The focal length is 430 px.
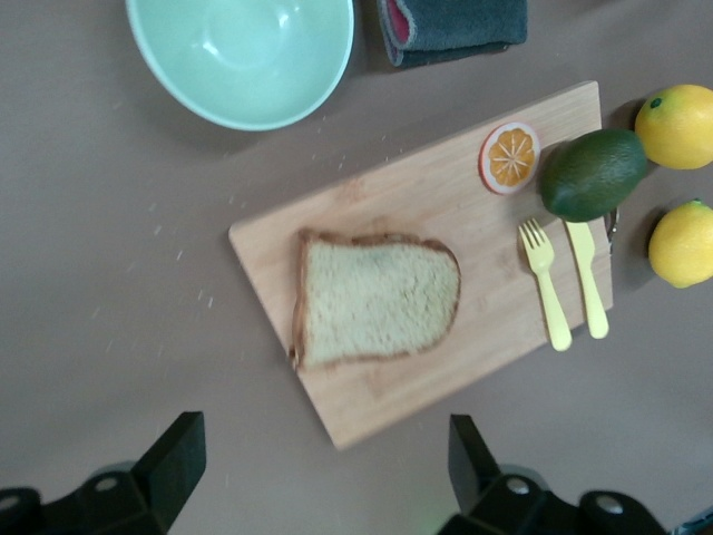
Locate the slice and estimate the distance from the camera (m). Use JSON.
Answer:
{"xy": [375, 298], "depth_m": 0.366}

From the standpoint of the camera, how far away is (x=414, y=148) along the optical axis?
0.35 metres

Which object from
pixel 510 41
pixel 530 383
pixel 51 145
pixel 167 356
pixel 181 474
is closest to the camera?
pixel 181 474

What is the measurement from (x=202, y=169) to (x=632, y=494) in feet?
2.38

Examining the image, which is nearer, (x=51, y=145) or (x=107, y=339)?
(x=51, y=145)

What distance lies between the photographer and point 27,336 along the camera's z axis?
1.016 feet

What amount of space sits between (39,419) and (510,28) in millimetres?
465

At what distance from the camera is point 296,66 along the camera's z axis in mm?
280

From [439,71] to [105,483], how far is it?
33.2 centimetres

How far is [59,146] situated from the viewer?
0.28 meters

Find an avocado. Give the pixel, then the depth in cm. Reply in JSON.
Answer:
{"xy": [593, 173], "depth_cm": 32.5}

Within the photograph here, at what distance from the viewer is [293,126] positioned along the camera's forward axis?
317 millimetres

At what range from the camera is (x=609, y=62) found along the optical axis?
1.227ft

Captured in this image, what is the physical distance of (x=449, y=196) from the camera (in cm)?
35.8

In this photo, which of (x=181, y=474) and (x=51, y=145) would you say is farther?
(x=51, y=145)

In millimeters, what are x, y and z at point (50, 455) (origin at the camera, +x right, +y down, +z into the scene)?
(-250, 151, 346)

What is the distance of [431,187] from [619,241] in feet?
0.79

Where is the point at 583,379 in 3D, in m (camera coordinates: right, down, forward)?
(0.265, 0.131, 0.507)

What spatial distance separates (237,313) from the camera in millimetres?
352
